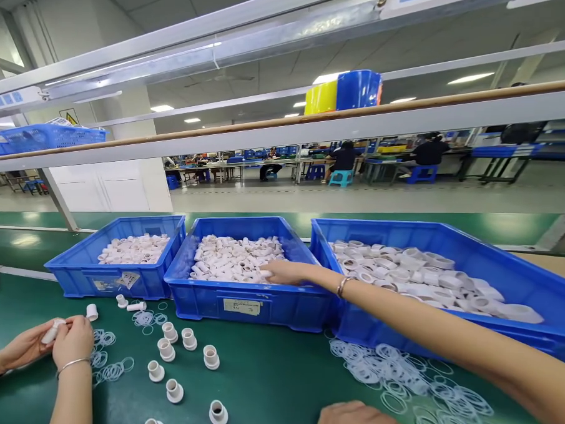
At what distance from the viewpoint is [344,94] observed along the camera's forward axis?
39.6cm

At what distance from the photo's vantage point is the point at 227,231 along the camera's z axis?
0.859 metres

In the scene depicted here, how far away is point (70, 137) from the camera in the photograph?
16.27 inches

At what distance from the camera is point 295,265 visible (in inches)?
17.43

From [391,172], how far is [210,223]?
243.00 inches

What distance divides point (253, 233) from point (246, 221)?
8.7cm

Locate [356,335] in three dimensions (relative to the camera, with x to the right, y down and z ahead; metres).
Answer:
(0.138, 0.346, 0.524)

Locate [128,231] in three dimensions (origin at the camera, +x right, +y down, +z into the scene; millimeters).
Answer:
(-722, 134, 780)

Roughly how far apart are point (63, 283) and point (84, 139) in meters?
0.652

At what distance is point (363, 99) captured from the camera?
42.5 cm

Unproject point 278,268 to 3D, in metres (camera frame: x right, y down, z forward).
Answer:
(-0.010, 0.169, 0.482)

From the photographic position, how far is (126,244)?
27.11 inches

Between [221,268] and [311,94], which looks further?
[221,268]

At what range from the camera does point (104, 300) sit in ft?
1.439

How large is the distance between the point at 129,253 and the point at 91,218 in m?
1.246

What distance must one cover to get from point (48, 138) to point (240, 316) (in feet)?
2.774

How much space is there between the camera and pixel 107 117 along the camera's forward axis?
1593mm

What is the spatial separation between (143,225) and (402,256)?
3.267 feet

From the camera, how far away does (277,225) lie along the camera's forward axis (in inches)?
34.77
